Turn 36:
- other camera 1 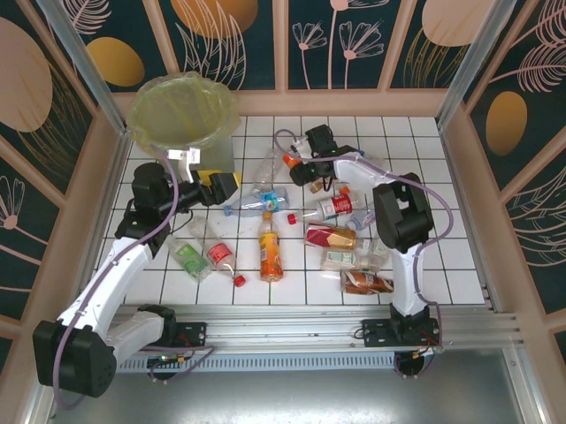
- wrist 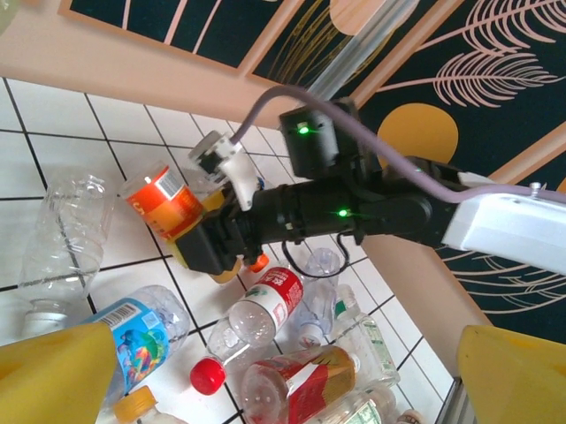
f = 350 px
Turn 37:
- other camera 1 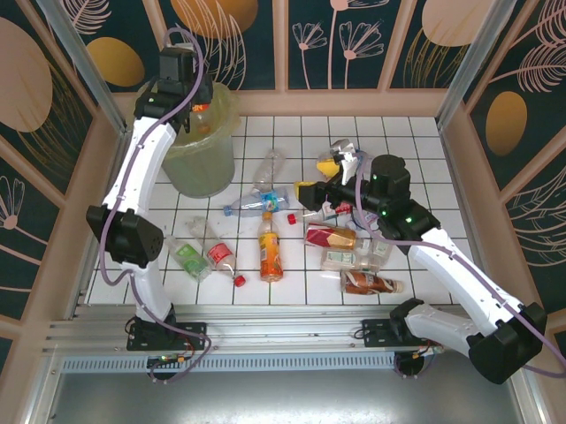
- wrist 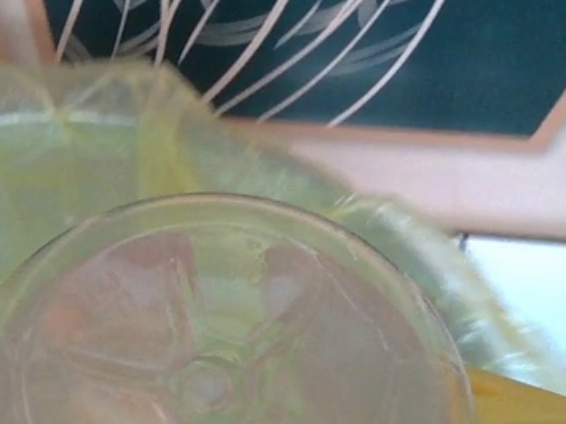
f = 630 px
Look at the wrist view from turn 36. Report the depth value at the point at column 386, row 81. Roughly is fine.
The point at column 386, row 81 is at a depth of 0.80 meters.
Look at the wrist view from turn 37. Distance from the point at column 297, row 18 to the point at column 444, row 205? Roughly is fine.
Measured in 3D, the distance from the point at column 444, row 205 to the point at column 297, row 18 is 0.22 meters.
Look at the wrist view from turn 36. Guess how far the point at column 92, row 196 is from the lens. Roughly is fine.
The point at column 92, row 196 lies at roughly 0.42 meters from the camera.
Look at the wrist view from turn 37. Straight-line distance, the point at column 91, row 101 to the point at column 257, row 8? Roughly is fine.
The real-world distance between the point at column 91, row 101 and the point at column 257, row 8 is approximately 0.17 meters.
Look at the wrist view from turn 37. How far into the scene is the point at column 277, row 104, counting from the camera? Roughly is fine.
The distance from the camera to the point at column 277, row 104 is 0.41 meters.
